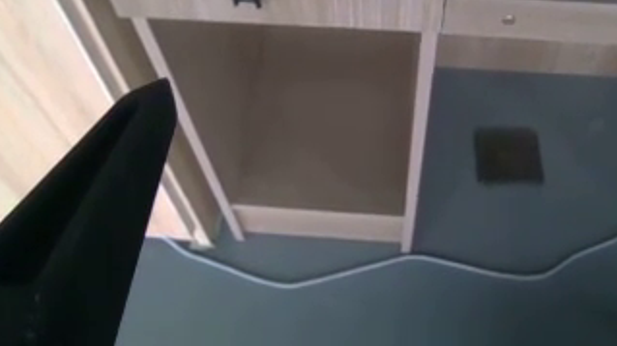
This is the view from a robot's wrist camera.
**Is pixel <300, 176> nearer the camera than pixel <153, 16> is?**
No

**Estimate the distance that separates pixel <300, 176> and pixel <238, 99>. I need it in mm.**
153

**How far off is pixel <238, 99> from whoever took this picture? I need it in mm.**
974

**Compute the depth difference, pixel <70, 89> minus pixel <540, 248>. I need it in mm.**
-359

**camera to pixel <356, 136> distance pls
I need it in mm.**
1047

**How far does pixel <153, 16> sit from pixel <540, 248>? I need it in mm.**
744

